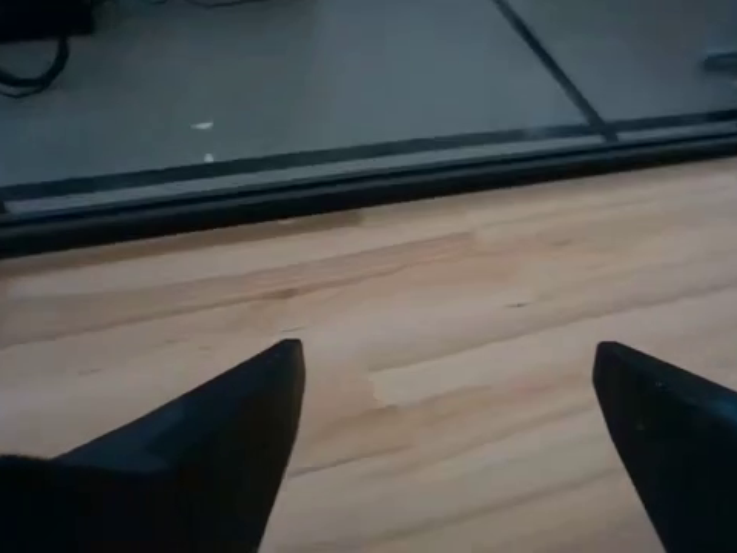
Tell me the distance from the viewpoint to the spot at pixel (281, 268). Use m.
0.339 metres
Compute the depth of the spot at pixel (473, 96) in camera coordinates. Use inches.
76.8 inches
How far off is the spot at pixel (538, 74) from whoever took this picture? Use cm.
208.6 centimetres
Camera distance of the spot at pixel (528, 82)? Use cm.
204.2 centimetres
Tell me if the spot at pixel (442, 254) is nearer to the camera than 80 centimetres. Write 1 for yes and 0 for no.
1
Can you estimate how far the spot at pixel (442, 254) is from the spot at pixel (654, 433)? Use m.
0.277 metres
